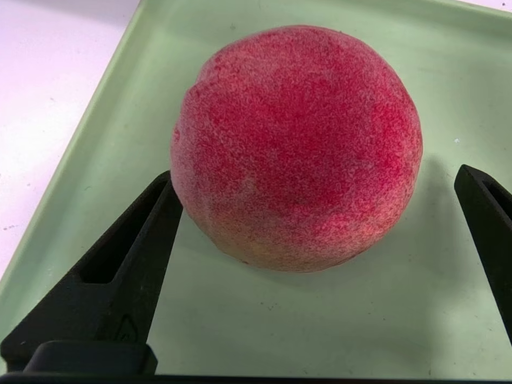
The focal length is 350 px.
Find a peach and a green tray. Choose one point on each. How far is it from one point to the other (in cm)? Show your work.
Peach: at (295, 146), depth ≈ 7.4 cm
Green tray: at (482, 76), depth ≈ 15.1 cm
Offset in the image plane ≈ 9.2 cm
Depth offset = 15.1 - 7.4 = 7.7 cm
Total distance = sqrt(offset in the image plane^2 + depth offset^2) = sqrt(9.2^2 + 7.7^2) = 12.0 cm
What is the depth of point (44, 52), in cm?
17.2
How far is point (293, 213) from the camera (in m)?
0.08
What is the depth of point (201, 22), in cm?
16.7
